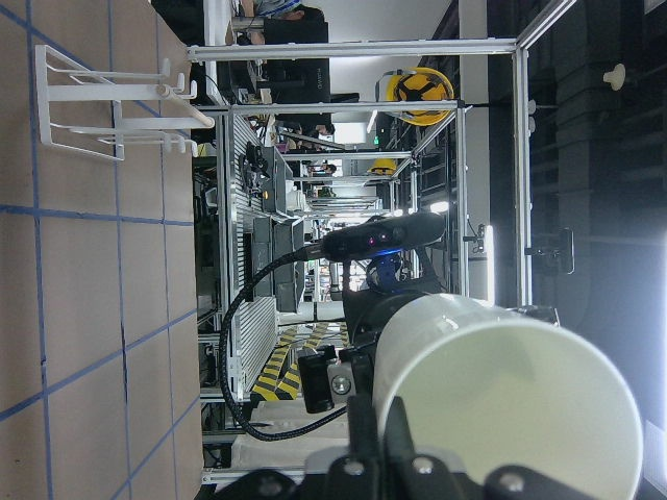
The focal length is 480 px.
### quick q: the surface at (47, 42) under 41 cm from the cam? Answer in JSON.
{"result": false}

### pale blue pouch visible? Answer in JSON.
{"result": false}

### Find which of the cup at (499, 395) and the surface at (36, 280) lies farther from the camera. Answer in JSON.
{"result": "surface at (36, 280)"}

